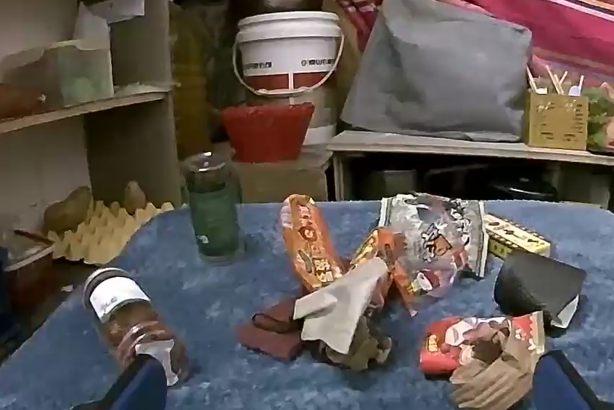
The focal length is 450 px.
<question>If the two were slid sideways, each keeping its distance from the camera, until they overlapped in the picture, which of the brown paper wad or the green bottle located at x=213, y=217 would be partly hidden?</question>
<answer>the green bottle</answer>
<question>Does dragging the brown paper wad rightward take it away from the middle of the image?</question>
<answer>yes</answer>
<question>If a point cloud filter discards everything beyond a cutoff distance, which of the brown jar or the orange snack wrapper could survive while the other is cut?</question>
<answer>the brown jar</answer>
<question>Put a dot at the midpoint of the orange snack wrapper and the brown paper wad: is the brown paper wad to the dot's left or right?</question>
<answer>right</answer>
<question>If a tape measure were stretched from the crumpled tissue to the brown jar, which way would it unroll in the image, left or right?</question>
<answer>left</answer>
<question>If the gripper ignored the item closer to the image's bottom edge, which of the crumpled tissue or the brown paper wad would it pick?</question>
<answer>the crumpled tissue</answer>
